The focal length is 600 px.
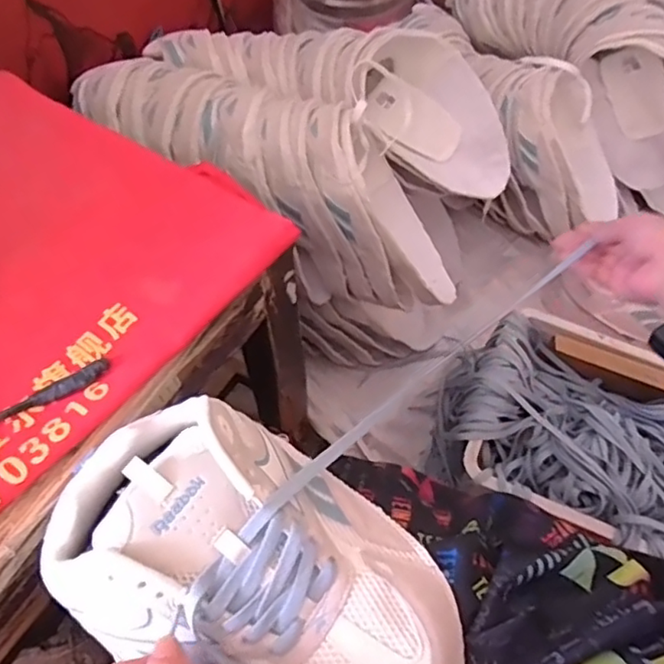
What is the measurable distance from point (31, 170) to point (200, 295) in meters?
0.17

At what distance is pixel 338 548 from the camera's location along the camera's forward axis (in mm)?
328

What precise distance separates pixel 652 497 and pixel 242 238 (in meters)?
0.54

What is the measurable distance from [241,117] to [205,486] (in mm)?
413

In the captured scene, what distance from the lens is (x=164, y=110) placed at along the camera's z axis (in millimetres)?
617

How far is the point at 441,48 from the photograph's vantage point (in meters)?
0.72

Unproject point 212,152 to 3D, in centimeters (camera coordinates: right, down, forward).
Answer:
(-12.1, -18.2, 60.8)

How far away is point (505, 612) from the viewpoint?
0.34m

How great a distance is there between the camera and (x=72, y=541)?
32.5cm

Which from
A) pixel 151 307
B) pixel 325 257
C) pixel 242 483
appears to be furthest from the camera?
pixel 325 257

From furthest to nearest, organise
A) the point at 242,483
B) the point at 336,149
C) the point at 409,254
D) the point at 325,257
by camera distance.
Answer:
the point at 409,254, the point at 325,257, the point at 336,149, the point at 242,483

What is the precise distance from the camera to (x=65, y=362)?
37.7 cm

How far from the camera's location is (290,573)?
0.31m

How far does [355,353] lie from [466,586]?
0.51 m

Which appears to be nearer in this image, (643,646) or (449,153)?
(643,646)

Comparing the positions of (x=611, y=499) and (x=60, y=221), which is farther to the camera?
(x=611, y=499)

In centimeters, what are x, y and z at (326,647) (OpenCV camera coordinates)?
(-0.3, 15.9, 30.2)

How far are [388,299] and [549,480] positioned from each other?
27.9cm

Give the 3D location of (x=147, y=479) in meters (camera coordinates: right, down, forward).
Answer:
(-0.096, 0.077, 0.312)

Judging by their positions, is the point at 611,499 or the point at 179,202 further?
the point at 611,499

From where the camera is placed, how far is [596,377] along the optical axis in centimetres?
75.8

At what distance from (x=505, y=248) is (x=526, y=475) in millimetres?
413

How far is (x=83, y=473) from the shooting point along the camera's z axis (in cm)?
33.1
